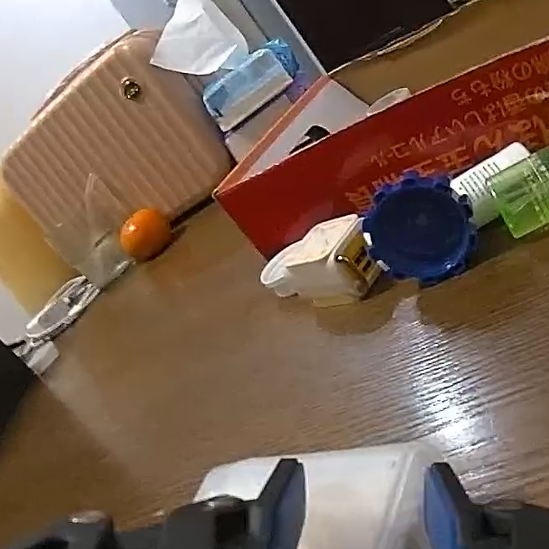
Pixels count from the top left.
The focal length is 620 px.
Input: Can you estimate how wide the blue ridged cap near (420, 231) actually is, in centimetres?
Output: 5.1 centimetres
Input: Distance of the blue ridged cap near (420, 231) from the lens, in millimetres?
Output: 289 millimetres
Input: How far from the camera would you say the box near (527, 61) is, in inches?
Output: 10.9 inches
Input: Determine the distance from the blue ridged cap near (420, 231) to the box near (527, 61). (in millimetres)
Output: 101 millimetres
